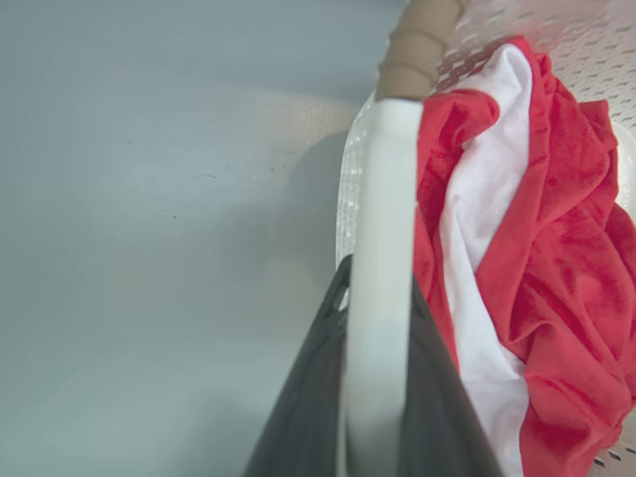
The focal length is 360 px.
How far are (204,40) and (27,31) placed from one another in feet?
0.302

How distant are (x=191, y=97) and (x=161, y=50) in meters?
0.030

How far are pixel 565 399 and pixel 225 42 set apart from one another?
0.261 meters

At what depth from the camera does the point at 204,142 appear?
23.4cm

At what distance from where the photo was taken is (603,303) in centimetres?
13.9

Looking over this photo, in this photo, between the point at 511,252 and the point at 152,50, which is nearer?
the point at 511,252

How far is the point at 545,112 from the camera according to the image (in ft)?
0.457

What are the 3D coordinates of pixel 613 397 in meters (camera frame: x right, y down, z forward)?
(0.124, 0.067, 0.126)

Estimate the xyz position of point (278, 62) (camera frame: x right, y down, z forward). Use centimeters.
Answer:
(-2.4, -11.2, 23.3)

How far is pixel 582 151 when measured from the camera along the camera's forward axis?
0.484 ft

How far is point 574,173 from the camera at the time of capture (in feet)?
0.474

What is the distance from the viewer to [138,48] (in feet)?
0.719

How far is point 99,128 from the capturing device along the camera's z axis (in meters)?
0.224

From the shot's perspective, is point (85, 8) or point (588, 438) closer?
point (588, 438)

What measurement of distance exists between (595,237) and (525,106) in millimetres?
70

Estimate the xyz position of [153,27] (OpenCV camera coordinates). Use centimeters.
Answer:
(-9.4, -12.2, 21.9)

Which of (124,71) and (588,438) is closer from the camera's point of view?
(588,438)

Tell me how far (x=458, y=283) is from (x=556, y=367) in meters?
0.052

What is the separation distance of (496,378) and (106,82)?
10.09 inches

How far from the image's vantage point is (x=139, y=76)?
221mm

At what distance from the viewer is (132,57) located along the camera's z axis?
21.9 centimetres
